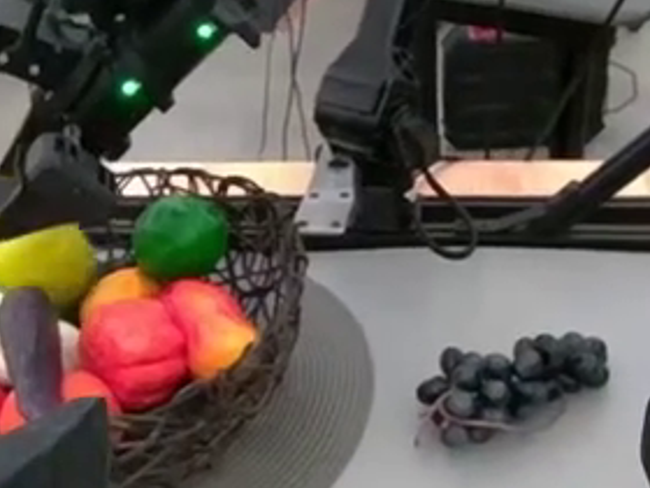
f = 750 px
depth to the surface at (145, 94): 18 inches
the red fruit located at (140, 349) distance to camera: 19 inches
measured depth of the surface at (379, 198): 27 inches
camera-to-surface at (203, 472) distance: 19 inches
the surface at (330, 382) observed depth: 21 inches
the surface at (230, 412) depth: 17 inches
nearer to lens (the surface at (186, 451) / the surface at (226, 84)): the surface at (186, 451)
